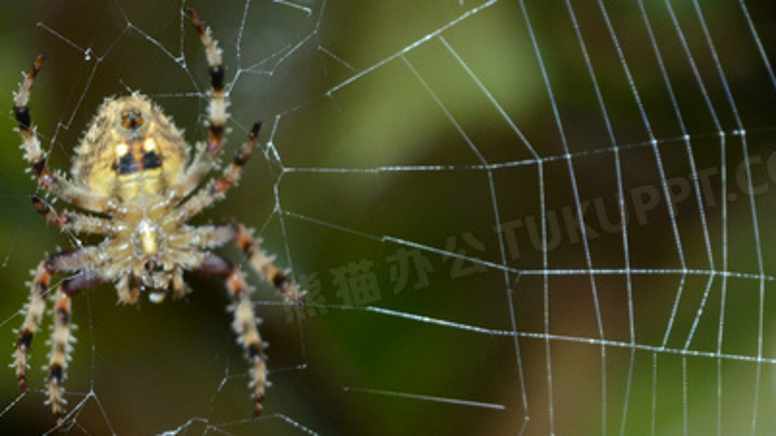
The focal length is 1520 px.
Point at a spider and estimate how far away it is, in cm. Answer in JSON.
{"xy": [139, 218], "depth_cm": 9.8}
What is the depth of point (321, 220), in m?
0.088
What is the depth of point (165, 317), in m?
0.093
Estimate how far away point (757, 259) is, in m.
0.085
